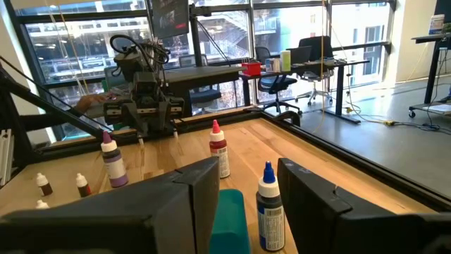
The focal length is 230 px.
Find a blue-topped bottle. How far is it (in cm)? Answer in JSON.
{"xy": [270, 208], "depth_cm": 26.7}
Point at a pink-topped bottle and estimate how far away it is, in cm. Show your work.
Location: (218, 142)
Edge pixels: (215, 120), (222, 178)
Size in pixels = sqrt((222 - 215)^2 + (178 - 120)^2) = 58 px
True size: about 11.8 cm
Distance from the camera = focal length * true size / size in pixels = 230 * 11.8 / 58 = 46.8 cm
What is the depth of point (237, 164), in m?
0.516
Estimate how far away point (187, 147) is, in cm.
63.9
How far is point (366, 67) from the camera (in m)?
4.169
